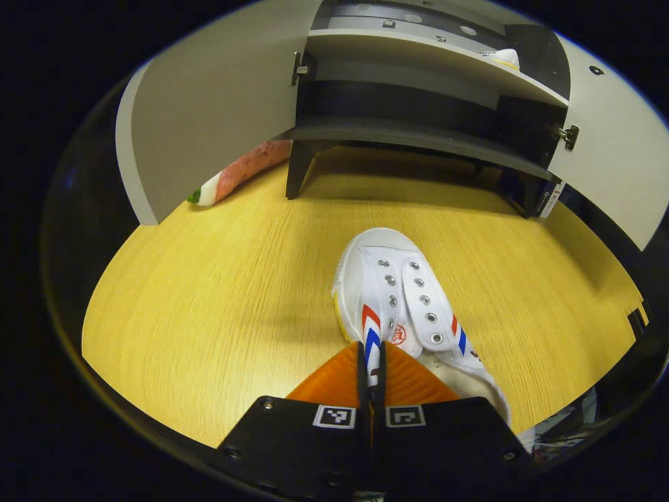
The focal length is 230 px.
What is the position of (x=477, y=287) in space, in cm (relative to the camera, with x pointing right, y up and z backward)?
(15.6, -4.7, -20.5)

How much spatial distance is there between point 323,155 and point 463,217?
35.0 cm

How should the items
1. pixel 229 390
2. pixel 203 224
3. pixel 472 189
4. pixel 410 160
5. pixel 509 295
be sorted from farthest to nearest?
pixel 410 160, pixel 472 189, pixel 203 224, pixel 509 295, pixel 229 390

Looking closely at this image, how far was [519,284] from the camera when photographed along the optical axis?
0.666 ft

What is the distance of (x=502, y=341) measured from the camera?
152 millimetres

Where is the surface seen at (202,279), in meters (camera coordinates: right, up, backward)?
(-0.153, -0.035, -0.220)

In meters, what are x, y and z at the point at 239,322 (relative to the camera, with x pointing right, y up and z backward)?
(-0.091, -0.073, -0.184)

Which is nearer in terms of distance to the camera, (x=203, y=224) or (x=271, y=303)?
(x=271, y=303)

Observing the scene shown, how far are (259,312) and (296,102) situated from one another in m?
0.278

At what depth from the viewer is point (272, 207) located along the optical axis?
1.052ft

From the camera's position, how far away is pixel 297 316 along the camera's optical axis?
19.1cm

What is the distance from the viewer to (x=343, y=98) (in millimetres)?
391

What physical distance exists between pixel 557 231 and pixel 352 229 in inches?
17.14

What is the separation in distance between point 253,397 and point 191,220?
0.984ft

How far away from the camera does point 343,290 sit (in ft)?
0.541

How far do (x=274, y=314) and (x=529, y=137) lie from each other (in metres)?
0.551

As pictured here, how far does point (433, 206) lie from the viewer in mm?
326

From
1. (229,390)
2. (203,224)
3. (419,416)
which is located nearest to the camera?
(419,416)

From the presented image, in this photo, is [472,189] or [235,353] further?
[472,189]

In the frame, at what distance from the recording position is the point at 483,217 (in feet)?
1.002

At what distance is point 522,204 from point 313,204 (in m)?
0.402

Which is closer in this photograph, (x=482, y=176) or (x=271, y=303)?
(x=271, y=303)

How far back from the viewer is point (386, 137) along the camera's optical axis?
24.3cm
